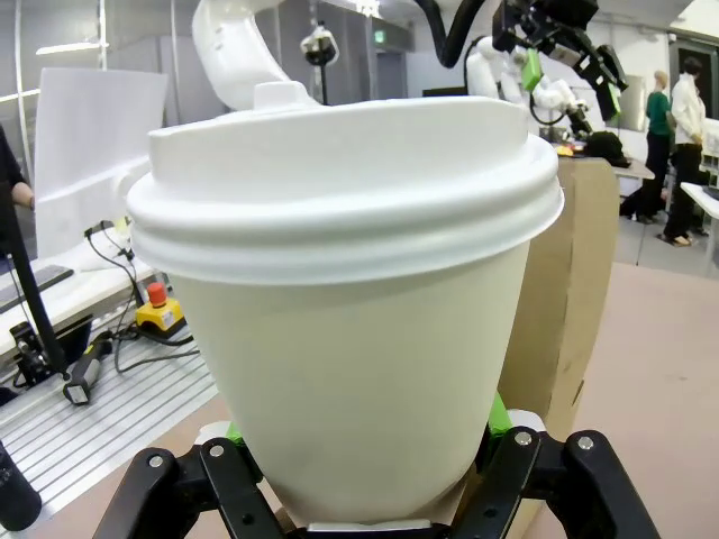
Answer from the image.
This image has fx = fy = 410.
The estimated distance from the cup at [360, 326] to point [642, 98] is 6.37 m.
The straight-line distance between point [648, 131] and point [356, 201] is 4.77 m.
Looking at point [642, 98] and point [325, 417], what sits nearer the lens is point [325, 417].
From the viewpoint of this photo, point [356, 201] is 0.05 m away.
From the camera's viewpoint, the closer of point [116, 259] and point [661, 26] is point [116, 259].
